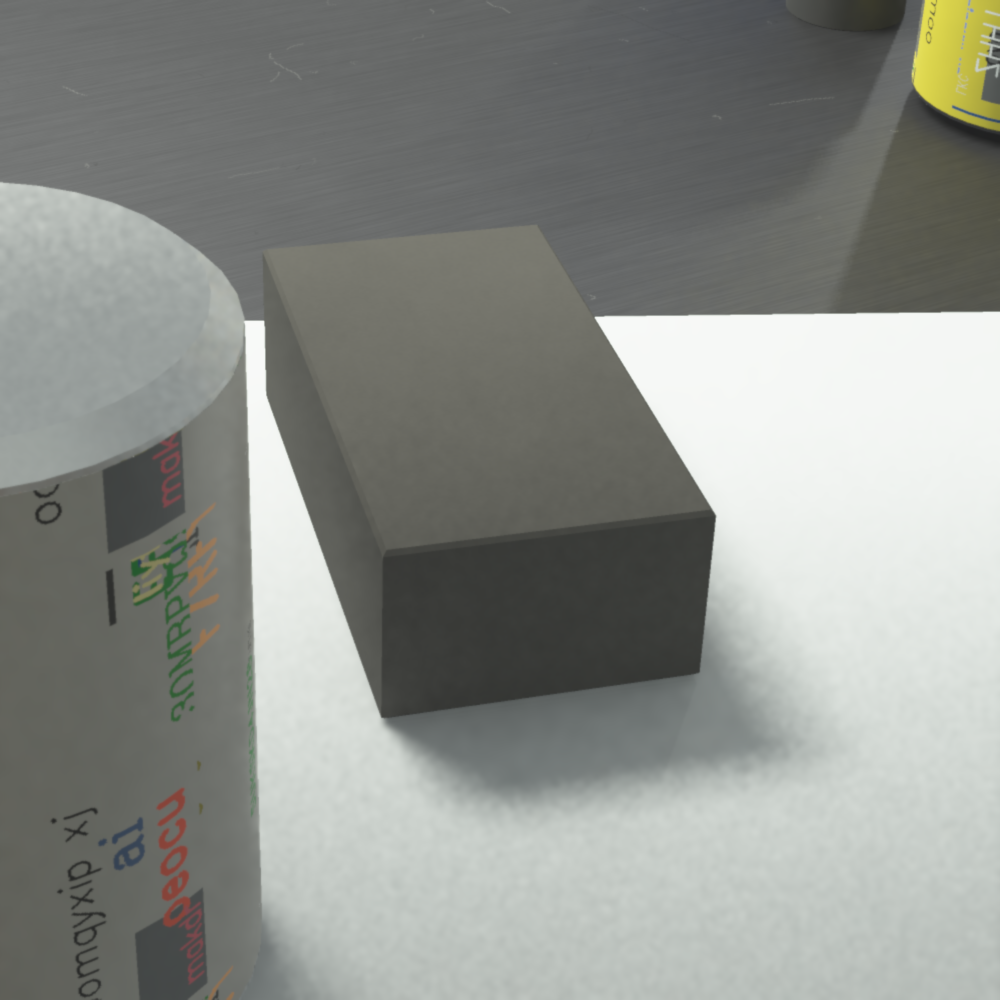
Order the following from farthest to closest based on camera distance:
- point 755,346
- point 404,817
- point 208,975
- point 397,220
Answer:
point 397,220, point 755,346, point 404,817, point 208,975

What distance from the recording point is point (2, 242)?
0.29 metres

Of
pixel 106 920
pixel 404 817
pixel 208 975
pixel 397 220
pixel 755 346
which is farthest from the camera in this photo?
pixel 397 220

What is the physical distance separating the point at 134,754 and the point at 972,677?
0.579 ft

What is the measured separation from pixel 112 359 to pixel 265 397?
205 mm

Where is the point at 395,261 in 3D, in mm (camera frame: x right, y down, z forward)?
(-21, -47, 452)

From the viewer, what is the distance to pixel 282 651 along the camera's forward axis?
0.40 meters

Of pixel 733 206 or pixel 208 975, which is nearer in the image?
pixel 208 975

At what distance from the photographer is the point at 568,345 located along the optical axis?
427 mm

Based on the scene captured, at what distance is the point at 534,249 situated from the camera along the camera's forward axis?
45.9 cm

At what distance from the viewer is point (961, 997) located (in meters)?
0.34

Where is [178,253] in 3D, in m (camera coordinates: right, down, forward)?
(-0.041, -0.031, 0.292)

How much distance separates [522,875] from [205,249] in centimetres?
24.2

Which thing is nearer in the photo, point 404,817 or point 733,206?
point 404,817

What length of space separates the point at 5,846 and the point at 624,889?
0.366 ft

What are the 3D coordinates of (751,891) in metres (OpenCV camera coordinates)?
(0.039, 0.061, 0.358)

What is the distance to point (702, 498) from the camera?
0.39 metres

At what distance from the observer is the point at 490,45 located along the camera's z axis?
66.7cm

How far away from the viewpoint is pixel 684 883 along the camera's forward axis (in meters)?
0.36

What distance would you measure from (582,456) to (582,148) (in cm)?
23.2

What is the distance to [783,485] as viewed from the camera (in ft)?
1.49

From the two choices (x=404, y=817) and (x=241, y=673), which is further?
(x=404, y=817)

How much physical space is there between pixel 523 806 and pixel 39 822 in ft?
0.36
